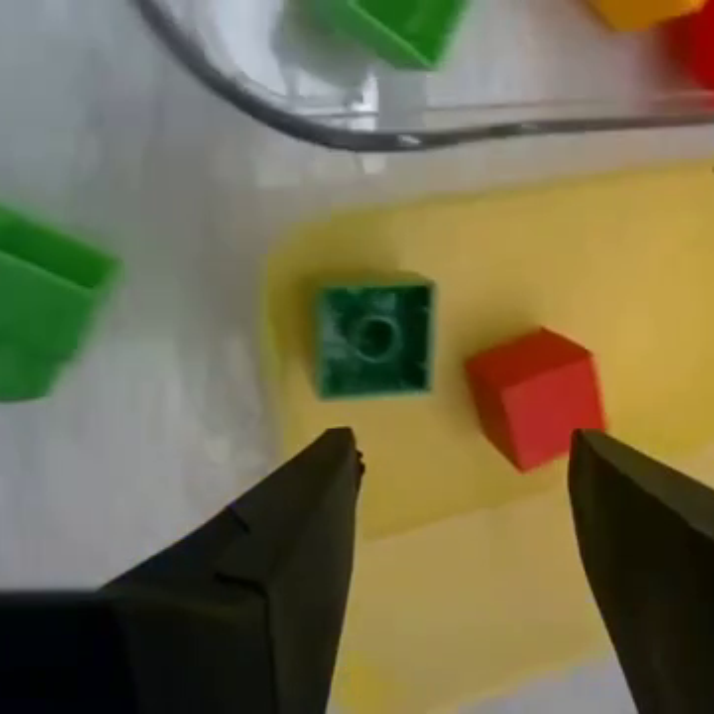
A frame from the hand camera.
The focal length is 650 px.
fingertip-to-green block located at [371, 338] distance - 0.088 m
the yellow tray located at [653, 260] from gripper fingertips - 0.153 m
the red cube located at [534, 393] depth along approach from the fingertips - 0.083 m
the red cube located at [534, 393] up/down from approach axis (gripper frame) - 0.023 m down
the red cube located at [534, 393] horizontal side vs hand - right
